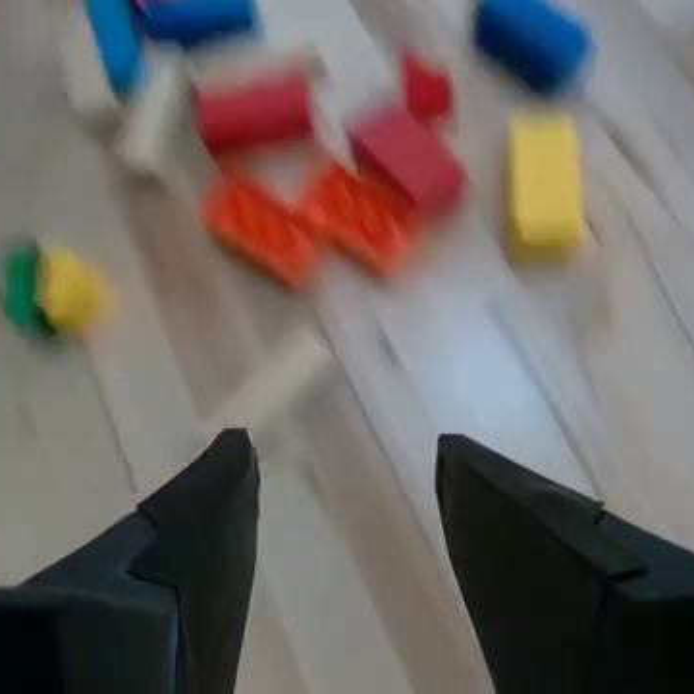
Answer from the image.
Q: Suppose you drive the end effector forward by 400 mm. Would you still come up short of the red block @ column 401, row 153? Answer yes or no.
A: no
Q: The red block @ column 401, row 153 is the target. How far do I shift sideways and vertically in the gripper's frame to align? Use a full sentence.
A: To line the gripper up with the red block @ column 401, row 153 in its own frame, it should move 42 mm right and 39 mm up.
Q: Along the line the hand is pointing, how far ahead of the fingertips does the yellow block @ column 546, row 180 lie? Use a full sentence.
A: The along-axis distance from the fingertips to the yellow block @ column 546, row 180 works out to 207 mm.
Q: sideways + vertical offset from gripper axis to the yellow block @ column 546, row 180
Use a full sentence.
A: To center the yellow block @ column 546, row 180 on the tool axis, the gripper moves 107 mm right and 28 mm up.
